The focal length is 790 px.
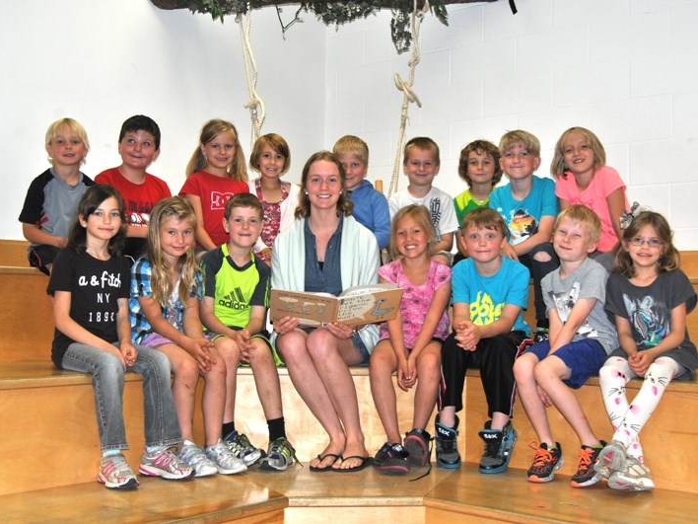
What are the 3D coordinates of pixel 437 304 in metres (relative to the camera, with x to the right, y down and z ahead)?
(0.30, 0.14, 2.70)

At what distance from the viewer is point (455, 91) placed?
14.7 ft

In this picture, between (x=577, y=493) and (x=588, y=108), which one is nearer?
(x=577, y=493)

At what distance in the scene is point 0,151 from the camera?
3584 mm

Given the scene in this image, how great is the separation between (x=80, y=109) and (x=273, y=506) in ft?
8.17

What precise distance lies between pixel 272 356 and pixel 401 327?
45cm

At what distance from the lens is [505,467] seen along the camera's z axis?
2.46 metres

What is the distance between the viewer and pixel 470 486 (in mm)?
2275

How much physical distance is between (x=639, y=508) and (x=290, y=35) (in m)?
3.75

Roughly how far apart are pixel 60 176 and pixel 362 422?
5.16 ft

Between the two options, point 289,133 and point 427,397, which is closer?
point 427,397

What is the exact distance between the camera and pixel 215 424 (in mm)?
2520

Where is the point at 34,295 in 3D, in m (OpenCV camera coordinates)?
(-1.15, 0.12, 2.92)

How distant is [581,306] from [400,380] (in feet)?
2.07

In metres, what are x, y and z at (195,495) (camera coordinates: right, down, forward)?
(-0.41, 0.63, 2.13)

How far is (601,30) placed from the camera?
3.96 meters

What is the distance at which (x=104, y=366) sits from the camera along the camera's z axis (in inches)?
90.4

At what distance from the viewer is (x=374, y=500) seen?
217 cm

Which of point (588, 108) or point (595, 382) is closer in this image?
point (595, 382)

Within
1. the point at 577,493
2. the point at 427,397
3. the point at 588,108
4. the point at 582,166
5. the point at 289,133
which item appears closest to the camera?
the point at 577,493

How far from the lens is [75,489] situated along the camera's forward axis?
217 centimetres

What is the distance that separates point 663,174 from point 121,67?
107 inches

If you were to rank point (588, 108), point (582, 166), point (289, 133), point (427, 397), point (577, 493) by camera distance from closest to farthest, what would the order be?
point (577, 493) → point (427, 397) → point (582, 166) → point (588, 108) → point (289, 133)
